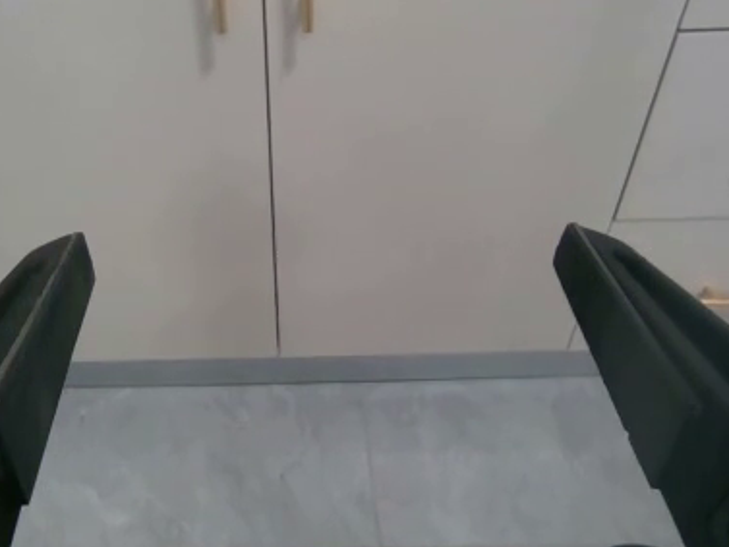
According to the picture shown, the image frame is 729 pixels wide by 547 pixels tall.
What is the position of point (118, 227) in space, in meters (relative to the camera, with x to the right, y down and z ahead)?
(-0.304, -0.057, 0.750)

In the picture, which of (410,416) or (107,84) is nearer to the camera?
(107,84)

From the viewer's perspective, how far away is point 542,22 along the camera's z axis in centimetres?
65.4

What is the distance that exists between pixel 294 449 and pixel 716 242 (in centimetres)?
62.9

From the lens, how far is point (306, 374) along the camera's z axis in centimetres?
102.5

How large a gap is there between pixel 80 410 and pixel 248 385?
0.272 m

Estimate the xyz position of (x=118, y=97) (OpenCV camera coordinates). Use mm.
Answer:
(-263, -189, 649)

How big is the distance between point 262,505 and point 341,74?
572mm

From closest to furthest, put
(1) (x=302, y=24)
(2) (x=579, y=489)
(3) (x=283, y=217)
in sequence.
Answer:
(1) (x=302, y=24) < (3) (x=283, y=217) < (2) (x=579, y=489)

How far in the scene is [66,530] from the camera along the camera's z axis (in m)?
0.800

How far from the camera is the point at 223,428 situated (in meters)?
0.955

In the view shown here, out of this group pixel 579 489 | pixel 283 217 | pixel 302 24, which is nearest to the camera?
pixel 302 24

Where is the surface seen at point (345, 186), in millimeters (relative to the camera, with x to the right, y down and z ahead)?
(-25, -102, 750)

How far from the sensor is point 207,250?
786 mm

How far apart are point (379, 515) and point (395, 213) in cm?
40.6

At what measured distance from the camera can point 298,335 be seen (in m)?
0.898

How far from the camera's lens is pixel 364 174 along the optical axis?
0.743m

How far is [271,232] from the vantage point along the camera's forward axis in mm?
783

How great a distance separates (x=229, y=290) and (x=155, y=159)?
0.212 m

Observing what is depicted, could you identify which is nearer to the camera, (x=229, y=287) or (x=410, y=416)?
(x=229, y=287)

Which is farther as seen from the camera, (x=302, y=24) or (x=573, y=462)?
(x=573, y=462)

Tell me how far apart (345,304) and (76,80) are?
439mm

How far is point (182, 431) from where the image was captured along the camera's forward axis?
3.092 feet
